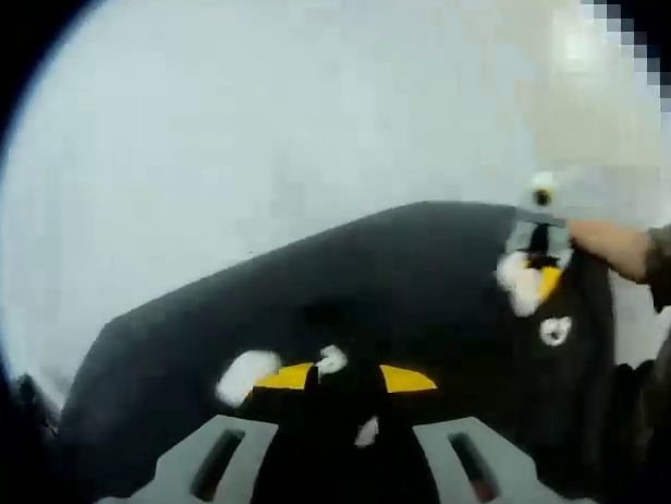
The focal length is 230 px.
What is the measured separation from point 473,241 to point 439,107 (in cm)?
58.4

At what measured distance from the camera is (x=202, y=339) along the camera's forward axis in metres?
0.255

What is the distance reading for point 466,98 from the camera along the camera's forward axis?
1.807 feet

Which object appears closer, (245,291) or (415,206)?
(245,291)

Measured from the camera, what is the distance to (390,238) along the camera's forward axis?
49.6 centimetres

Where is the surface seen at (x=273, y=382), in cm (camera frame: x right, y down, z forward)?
(-2.7, 5.5, 8.4)

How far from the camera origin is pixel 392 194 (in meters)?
0.825

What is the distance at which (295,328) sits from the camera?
0.249m

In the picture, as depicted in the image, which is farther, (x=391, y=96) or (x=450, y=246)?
(x=391, y=96)

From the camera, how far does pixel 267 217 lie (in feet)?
1.994

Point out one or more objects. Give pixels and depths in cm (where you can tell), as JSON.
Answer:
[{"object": "white earphone", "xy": [554, 331]}, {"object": "white case", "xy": [248, 374], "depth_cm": 16.7}, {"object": "table", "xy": [428, 264], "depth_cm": 32.9}]

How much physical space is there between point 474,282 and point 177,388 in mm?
369

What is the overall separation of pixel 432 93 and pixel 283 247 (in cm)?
75.0

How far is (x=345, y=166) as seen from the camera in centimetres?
69.9

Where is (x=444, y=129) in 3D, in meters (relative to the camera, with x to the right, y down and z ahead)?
(0.385, -0.444, 0.673)

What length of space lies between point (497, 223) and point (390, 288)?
36.1cm

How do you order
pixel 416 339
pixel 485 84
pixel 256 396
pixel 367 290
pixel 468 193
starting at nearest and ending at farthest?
pixel 256 396
pixel 416 339
pixel 367 290
pixel 485 84
pixel 468 193

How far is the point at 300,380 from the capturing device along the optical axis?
0.288 feet
